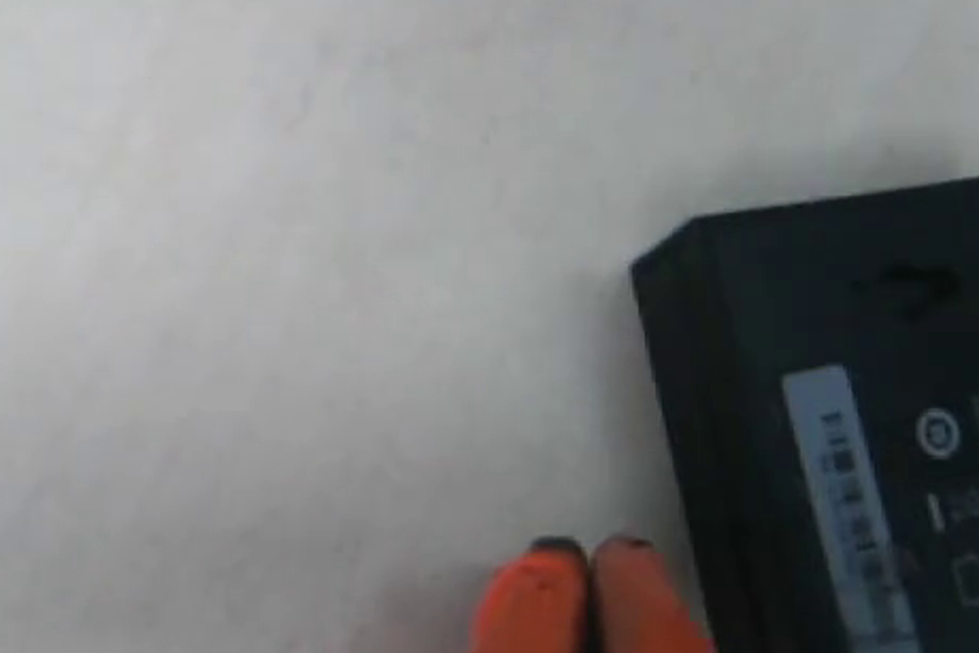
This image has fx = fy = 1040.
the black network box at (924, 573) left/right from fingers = 4 cm right
